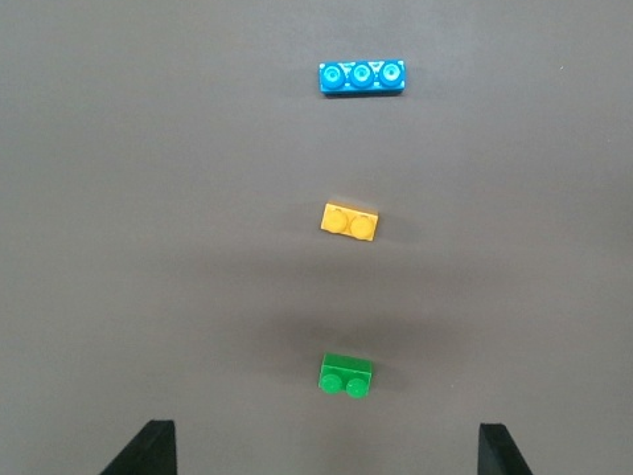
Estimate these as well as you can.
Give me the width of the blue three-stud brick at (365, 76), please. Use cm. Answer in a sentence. The physical width of the blue three-stud brick at (365, 76) comes out to 3.5 cm.
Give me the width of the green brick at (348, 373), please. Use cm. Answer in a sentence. The physical width of the green brick at (348, 373) comes out to 4.2 cm.
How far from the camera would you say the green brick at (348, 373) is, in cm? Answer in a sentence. From where the picture was taken, the green brick at (348, 373) is about 63.4 cm away.
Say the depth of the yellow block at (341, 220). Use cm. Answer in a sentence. The yellow block at (341, 220) is at a depth of 59.7 cm.
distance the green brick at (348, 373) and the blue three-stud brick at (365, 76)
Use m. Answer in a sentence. The distance separating the green brick at (348, 373) and the blue three-stud brick at (365, 76) is roughly 0.353 m.
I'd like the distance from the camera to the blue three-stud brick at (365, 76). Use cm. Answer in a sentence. The estimated depth of the blue three-stud brick at (365, 76) from the camera is 55.8 cm.
